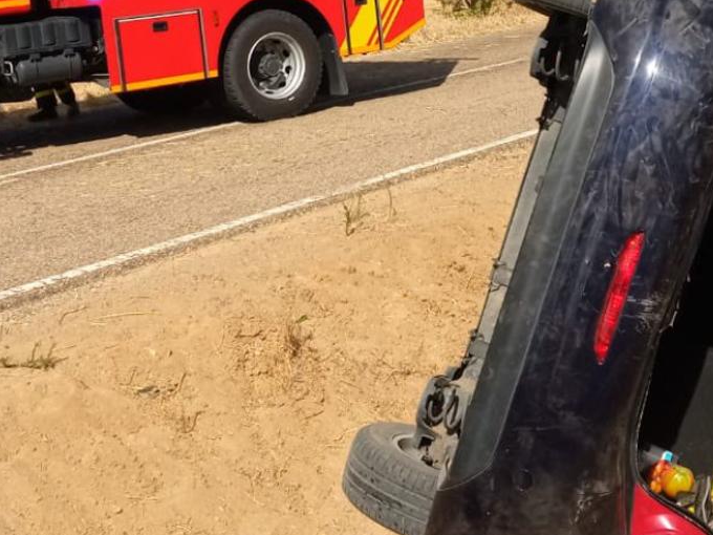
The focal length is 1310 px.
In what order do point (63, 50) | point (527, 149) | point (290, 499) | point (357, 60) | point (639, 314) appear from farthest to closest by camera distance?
point (357, 60)
point (63, 50)
point (527, 149)
point (290, 499)
point (639, 314)

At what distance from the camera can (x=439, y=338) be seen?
716 centimetres

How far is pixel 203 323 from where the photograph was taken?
6.70 meters

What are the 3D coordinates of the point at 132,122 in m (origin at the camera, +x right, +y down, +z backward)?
(-2.30, -1.49, -13.54)

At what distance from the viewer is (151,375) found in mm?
6349

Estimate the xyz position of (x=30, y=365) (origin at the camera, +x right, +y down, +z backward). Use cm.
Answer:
(-151, 46, -618)

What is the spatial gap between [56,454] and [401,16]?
8.86 metres

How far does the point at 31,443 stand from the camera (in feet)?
19.1

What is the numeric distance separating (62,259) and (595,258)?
497 centimetres

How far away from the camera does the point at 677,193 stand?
344 centimetres

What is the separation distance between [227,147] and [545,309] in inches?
315

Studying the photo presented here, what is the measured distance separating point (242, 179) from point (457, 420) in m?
6.14

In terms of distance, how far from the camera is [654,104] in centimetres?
342

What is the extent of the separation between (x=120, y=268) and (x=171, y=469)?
1823 mm

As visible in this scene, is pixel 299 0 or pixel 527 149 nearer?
pixel 527 149

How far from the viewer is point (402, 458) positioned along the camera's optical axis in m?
3.95

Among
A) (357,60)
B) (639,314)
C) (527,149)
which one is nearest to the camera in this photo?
(639,314)

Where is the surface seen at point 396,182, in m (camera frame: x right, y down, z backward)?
(0.28, -0.60, -9.14)

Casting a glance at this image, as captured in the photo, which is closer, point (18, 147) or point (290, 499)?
point (290, 499)

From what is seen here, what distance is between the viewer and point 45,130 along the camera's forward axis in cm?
1325

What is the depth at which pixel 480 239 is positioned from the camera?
8.03m

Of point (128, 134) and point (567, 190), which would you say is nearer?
point (567, 190)

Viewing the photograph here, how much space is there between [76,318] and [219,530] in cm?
149
